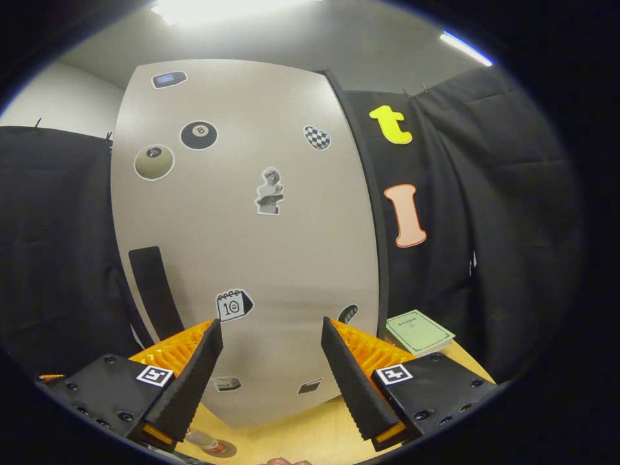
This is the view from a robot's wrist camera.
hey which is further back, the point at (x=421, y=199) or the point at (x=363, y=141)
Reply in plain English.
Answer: The farther one is the point at (x=421, y=199).
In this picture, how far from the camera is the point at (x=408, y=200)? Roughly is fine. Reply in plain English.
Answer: 0.85m or so.
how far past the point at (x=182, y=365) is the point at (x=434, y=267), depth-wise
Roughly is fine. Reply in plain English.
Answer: About 0.78m further away.
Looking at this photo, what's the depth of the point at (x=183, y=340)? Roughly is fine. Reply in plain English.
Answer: I'd estimate 0.09m.
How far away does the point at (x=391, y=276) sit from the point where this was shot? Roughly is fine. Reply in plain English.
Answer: Approximately 0.85m.
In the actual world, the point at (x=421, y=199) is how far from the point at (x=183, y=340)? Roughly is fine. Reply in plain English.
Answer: Roughly 0.99m in a straight line.
